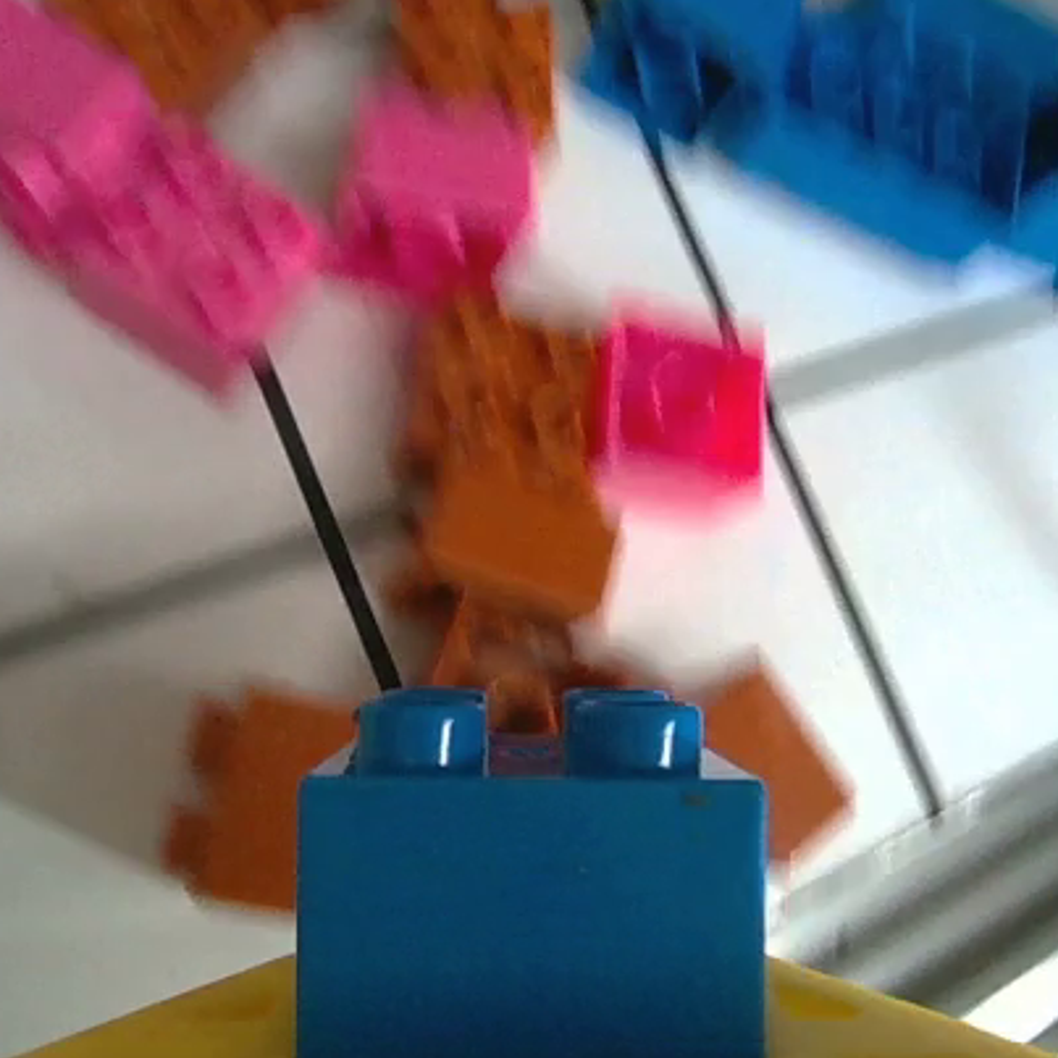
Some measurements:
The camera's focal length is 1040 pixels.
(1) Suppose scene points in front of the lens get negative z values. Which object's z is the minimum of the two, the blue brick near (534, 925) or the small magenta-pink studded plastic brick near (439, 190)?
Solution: The small magenta-pink studded plastic brick
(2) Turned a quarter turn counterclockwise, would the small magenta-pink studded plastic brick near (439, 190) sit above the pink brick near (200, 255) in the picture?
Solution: Yes
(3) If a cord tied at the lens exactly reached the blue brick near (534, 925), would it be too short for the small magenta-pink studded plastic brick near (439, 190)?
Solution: Yes
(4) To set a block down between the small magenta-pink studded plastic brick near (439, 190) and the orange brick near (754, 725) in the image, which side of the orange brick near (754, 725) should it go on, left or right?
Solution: Left
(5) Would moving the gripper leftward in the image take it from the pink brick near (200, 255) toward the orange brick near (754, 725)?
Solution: No
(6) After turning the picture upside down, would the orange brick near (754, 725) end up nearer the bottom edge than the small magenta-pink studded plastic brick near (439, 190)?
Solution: No
